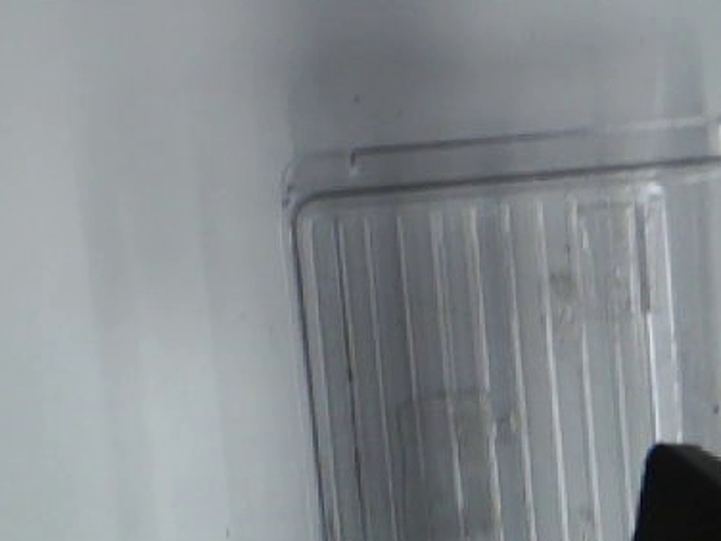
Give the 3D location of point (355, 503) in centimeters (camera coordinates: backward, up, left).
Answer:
(-32.3, -7.9, 0.2)

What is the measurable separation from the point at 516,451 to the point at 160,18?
0.614ft

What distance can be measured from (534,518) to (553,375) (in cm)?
5.0

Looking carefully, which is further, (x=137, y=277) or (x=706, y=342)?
(x=706, y=342)

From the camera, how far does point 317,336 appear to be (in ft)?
1.042

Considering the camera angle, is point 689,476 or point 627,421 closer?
point 689,476

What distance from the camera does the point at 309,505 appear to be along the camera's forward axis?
0.321 metres

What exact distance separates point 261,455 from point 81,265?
0.088 m

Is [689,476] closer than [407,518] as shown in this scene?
Yes

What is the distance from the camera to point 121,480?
31.3 cm

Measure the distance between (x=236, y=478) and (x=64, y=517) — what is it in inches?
2.32

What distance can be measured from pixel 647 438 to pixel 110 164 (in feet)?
0.666

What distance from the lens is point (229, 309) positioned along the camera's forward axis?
0.313 metres

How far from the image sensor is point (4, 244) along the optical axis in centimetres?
30.3

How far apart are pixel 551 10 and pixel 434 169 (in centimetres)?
6.4

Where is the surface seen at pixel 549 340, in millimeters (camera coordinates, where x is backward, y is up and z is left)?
(-326, -24, -63)

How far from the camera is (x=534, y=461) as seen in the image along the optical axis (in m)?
0.329

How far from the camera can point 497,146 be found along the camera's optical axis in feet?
1.047

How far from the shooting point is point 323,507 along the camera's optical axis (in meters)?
0.321

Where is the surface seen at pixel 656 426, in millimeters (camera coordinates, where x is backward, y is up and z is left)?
(-332, -53, -100)

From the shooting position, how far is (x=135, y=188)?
0.306 m

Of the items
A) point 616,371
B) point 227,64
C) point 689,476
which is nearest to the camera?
point 689,476

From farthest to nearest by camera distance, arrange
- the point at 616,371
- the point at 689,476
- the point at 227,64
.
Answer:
the point at 616,371 > the point at 227,64 > the point at 689,476
